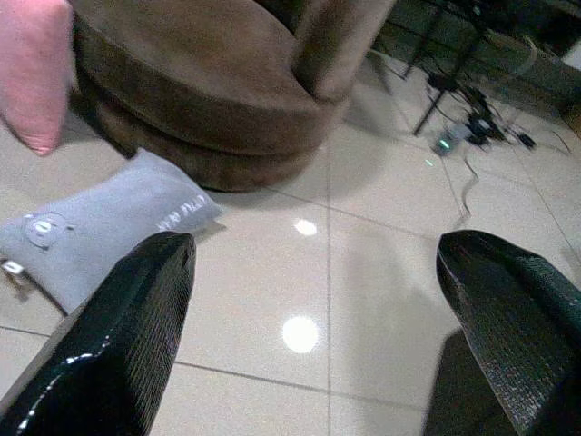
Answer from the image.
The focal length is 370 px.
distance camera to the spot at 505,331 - 73 millimeters
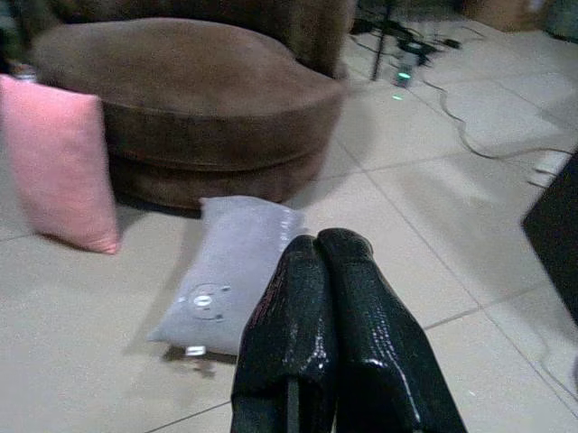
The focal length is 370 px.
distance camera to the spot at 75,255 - 895 millimeters
